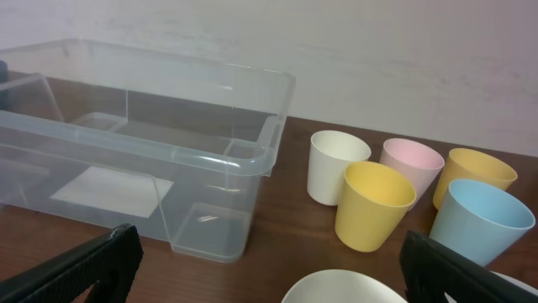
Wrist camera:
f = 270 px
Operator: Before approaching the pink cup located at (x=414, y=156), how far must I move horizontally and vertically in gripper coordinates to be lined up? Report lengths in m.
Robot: 0.207 right / 0.097 down
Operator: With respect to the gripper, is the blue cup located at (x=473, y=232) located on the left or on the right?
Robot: right
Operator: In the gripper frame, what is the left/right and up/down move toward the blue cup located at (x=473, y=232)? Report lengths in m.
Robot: 0.205 right / 0.115 down
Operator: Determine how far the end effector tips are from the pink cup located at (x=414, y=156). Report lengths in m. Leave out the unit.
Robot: 0.358
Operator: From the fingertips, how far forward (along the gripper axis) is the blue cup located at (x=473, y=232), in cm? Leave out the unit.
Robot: 14.0
